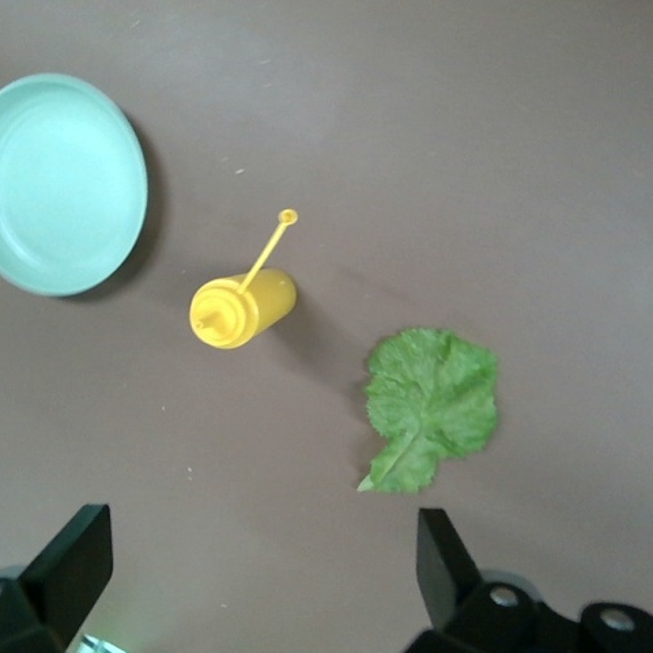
Is the list [the lettuce leaf, the bottle near <241, 306>] already sorted by image x from smallest to largest, with x growing rightward? -> No
Numbering the items starting from the image's left edge, which gets number 1, the bottle near <241, 306> or the lettuce leaf? -> The bottle
